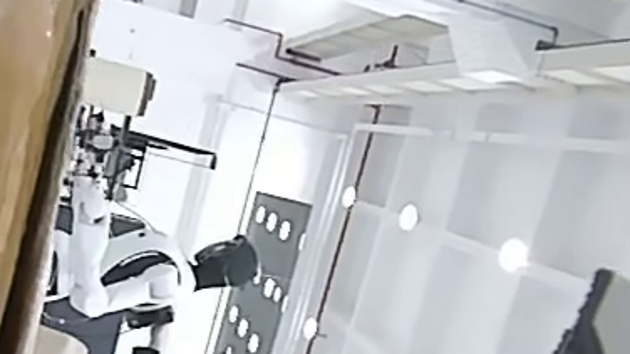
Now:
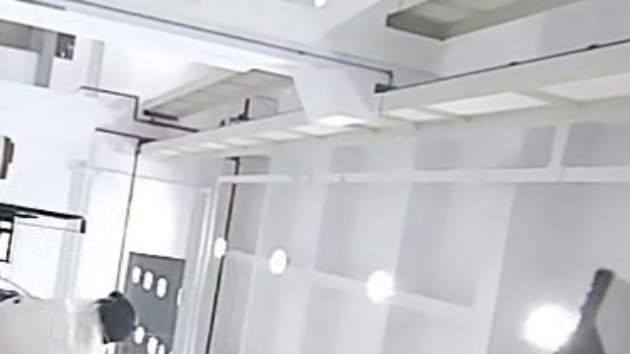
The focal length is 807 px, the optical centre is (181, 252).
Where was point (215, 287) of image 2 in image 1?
[339, 237]
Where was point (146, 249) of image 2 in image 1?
[274, 190]
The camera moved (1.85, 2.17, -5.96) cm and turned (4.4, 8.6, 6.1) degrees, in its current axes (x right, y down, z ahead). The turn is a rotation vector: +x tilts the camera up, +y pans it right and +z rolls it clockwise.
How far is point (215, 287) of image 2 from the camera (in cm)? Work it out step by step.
Same point in image 1: (339, 237)
Lens distortion: small
Without the rotation = (339, 237) rotated by (-4.4, -8.6, -6.1) degrees = (217, 289)
Disparity in x = 217 - 215 = 2 px, too small to triangulate
Estimated depth ≈ 1037.2 cm
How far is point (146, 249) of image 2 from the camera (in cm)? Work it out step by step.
Same point in image 1: (274, 190)
Lens distortion: small
Without the rotation = (274, 190) rotated by (-4.4, -8.6, -6.1) degrees = (149, 249)
Disparity in x = 149 - 146 = 3 px, too small to triangulate
Estimated depth ≈ 1000.7 cm
